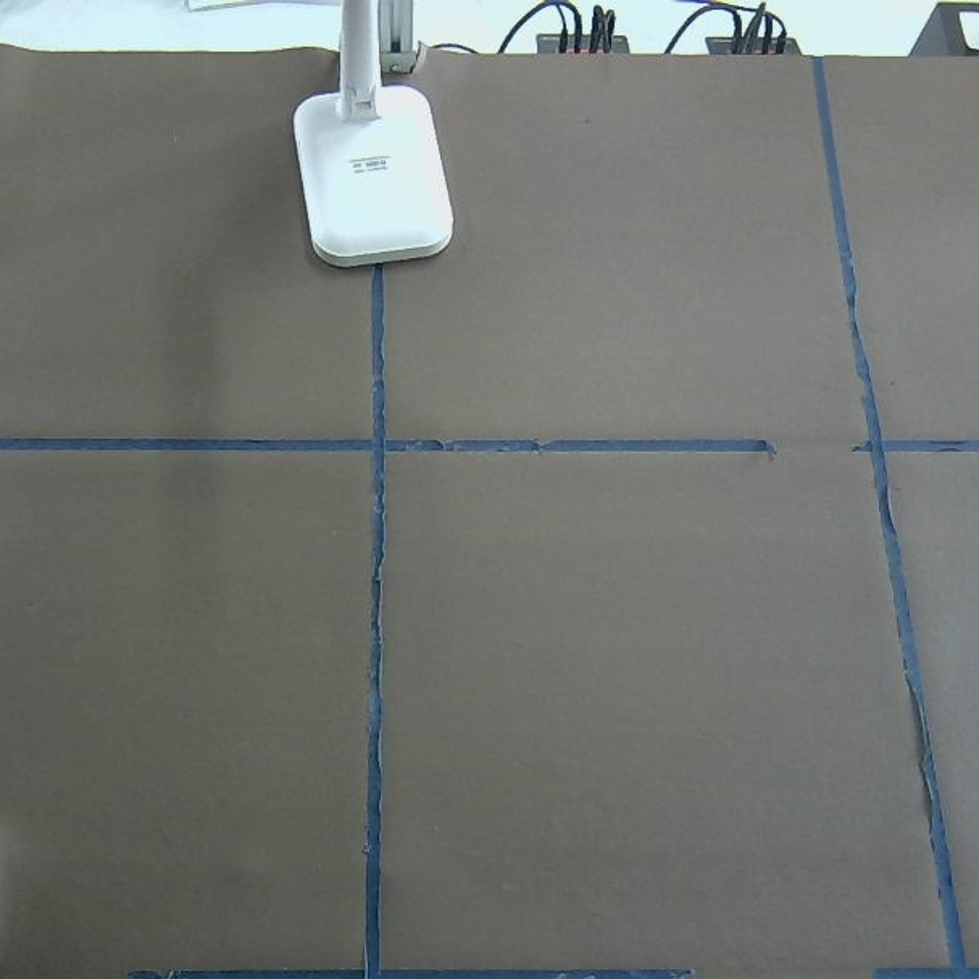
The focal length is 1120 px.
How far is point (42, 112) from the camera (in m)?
1.020
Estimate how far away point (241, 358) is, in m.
0.931
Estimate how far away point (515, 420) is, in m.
0.905
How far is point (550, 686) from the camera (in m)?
0.828
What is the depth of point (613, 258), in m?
0.970
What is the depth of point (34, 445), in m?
0.895
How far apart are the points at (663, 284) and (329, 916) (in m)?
0.586
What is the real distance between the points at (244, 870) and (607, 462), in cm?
42.0
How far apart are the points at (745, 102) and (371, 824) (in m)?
0.737
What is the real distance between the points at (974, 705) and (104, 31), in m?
1.072
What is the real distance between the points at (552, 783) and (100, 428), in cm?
45.2
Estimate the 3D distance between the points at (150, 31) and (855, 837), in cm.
104.9
